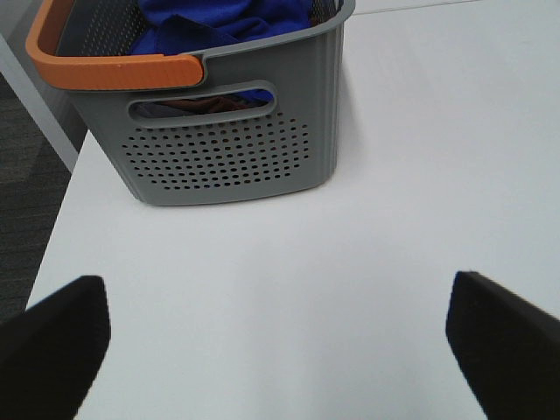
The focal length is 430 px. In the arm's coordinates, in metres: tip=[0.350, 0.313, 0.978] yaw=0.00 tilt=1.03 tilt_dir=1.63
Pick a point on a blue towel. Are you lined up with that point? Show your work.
Blue towel: pixel (184, 25)
Going straight down, the gripper lands: below the image
Error right in the image ≈ -0.111 m
Error up in the image ≈ 0.372 m
Image right, in the arm's axes = (cos(yaw), sin(yaw)) = (cos(0.00), sin(0.00)) = (1.000, 0.000)
Image up, in the arm's axes = (-sin(yaw), cos(yaw)) = (0.000, 1.000)
Move = error right · image right + error up · image up = -0.111 · (1.000, 0.000) + 0.372 · (0.000, 1.000) = (-0.111, 0.372) m
Target = tip + move = (0.350, 0.313) + (-0.111, 0.372) = (0.239, 0.685) m
Distance to move = √((-0.111)² + 0.372²) = 0.388 m
Lined up (within 0.02 m)? 0.388 ≥ 0.02, so no
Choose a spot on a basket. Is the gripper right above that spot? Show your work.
Basket: pixel (275, 148)
Going straight down, the gripper lands: below the image
Error right in the image ≈ -0.017 m
Error up in the image ≈ 0.230 m
Image right, in the arm's axes = (cos(yaw), sin(yaw)) = (cos(0.00), sin(0.00)) = (1.000, 0.000)
Image up, in the arm's axes = (-sin(yaw), cos(yaw)) = (0.000, 1.000)
Move = error right · image right + error up · image up = -0.017 · (1.000, 0.000) + 0.230 · (0.000, 1.000) = (-0.017, 0.230) m
Target = tip + move = (0.350, 0.313) + (-0.017, 0.230) = (0.333, 0.543) m
Distance to move = √((-0.017)² + 0.230²) = 0.231 m
Lined up (within 0.02 m)? 0.231 ≥ 0.02, so no
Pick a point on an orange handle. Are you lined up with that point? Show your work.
Orange handle: pixel (154, 70)
Going straight down, the gripper lands: below the image
Error right in the image ≈ -0.095 m
Error up in the image ≈ 0.212 m
Image right, in the arm's axes = (cos(yaw), sin(yaw)) = (cos(0.00), sin(0.00)) = (1.000, 0.000)
Image up, in the arm's axes = (-sin(yaw), cos(yaw)) = (0.000, 1.000)
Move = error right · image right + error up · image up = -0.095 · (1.000, 0.000) + 0.212 · (0.000, 1.000) = (-0.095, 0.212) m
Target = tip + move = (0.350, 0.313) + (-0.095, 0.212) = (0.255, 0.525) m
Distance to move = √((-0.095)² + 0.212²) = 0.232 m
Lined up (within 0.02 m)? 0.232 ≥ 0.02, so no
